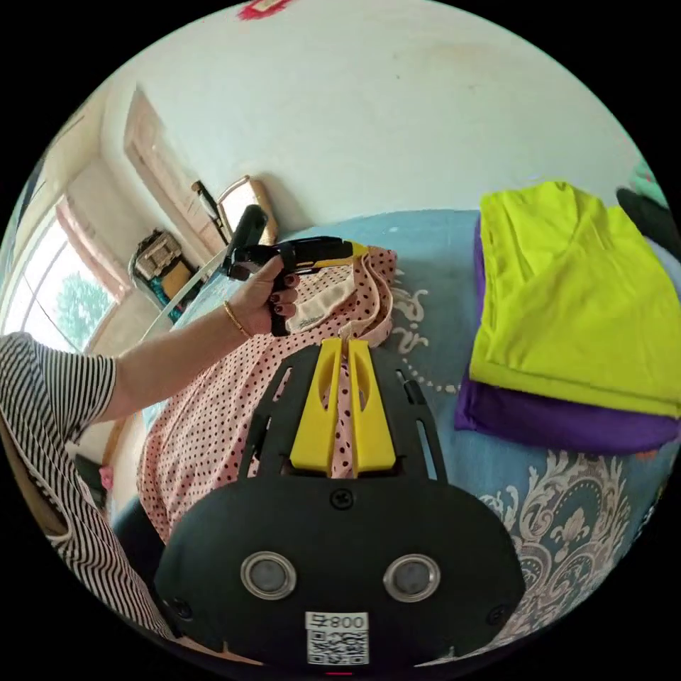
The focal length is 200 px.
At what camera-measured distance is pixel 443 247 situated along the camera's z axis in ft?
1.356

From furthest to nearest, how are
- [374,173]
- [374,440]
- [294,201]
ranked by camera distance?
[294,201], [374,173], [374,440]

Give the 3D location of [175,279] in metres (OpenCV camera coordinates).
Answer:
(-2.327, -0.932, 2.076)

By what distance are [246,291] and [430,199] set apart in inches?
27.22

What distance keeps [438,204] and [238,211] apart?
106.4 centimetres

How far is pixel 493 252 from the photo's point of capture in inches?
8.47

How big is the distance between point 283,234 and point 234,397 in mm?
983

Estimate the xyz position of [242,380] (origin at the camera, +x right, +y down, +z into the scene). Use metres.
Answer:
(-0.216, 0.071, 0.392)

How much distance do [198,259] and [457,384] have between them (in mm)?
2916

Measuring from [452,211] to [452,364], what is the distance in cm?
56.6

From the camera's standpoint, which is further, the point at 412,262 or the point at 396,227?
the point at 396,227

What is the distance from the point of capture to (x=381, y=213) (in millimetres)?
672

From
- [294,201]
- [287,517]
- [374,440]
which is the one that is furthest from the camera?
[294,201]

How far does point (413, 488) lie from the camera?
46 millimetres

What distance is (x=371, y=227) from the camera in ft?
2.037

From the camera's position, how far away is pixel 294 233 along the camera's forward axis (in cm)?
93.4

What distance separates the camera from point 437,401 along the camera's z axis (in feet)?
0.794

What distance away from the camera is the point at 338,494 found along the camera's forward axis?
0.153ft

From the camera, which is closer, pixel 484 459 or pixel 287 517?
pixel 287 517

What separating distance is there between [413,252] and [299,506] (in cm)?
51.9

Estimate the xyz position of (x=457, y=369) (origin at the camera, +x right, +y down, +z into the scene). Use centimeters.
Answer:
(16.1, 3.2, 25.4)

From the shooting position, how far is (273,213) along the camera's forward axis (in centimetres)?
91.7

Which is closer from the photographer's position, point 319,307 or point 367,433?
point 367,433
